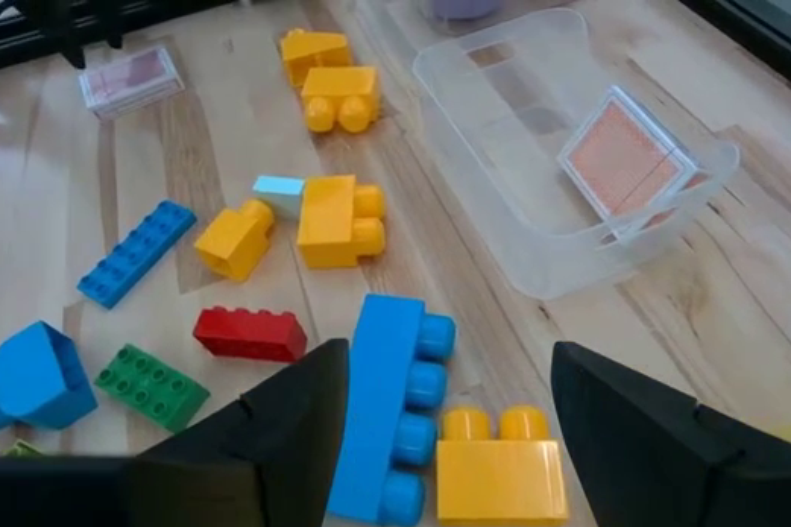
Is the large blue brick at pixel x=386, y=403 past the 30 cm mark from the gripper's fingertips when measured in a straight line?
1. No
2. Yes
1

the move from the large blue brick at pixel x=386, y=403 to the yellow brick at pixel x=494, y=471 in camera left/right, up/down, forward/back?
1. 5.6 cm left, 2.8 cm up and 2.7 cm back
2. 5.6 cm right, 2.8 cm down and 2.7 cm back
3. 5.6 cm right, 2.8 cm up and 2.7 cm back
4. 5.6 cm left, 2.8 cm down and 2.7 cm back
2

